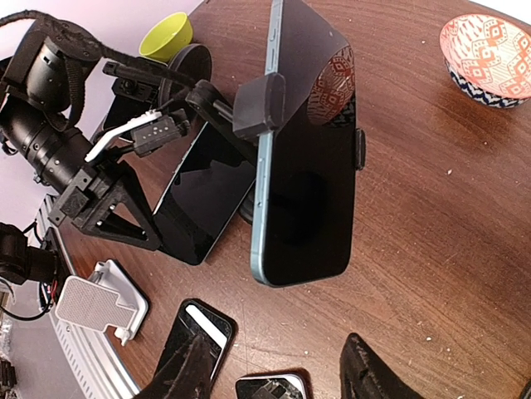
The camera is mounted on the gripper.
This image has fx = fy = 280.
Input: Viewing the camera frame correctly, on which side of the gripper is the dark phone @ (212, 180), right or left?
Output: left
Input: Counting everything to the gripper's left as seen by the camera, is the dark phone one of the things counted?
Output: yes
